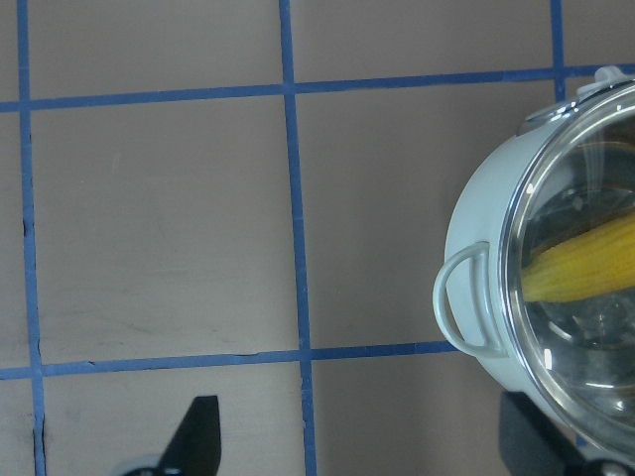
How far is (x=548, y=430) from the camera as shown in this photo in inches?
4.72

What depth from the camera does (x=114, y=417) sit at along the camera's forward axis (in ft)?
1.334

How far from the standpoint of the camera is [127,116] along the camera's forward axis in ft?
1.356

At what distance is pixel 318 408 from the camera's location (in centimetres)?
40.6

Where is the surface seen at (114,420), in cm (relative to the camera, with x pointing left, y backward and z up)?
(18.4, -40.7, -16.3)

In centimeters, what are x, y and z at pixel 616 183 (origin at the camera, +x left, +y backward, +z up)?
(-23.1, -35.9, 4.2)

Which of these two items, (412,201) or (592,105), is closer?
(592,105)

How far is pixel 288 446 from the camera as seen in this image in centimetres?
40.5

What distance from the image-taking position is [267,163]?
1.349 feet

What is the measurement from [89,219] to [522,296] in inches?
14.11

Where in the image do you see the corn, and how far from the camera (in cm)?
(585, 268), 32.0 cm

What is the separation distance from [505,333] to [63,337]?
0.368 meters

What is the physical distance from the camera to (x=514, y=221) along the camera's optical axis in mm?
276

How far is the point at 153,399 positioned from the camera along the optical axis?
40.7 cm

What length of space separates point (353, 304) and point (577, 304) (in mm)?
175

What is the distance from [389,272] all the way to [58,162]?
0.314 m
